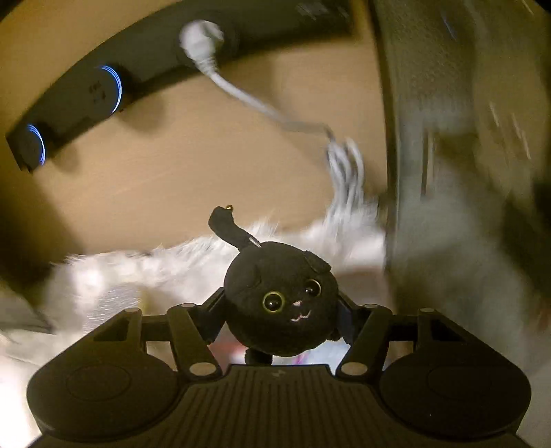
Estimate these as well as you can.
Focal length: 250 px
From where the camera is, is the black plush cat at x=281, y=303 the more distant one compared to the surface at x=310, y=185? no
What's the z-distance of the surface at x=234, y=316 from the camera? 0.111 metres
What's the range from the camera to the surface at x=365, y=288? 0.276 metres
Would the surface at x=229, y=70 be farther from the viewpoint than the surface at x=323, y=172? no
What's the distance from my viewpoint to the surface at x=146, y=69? 0.193 metres
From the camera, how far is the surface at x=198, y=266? 0.321 metres
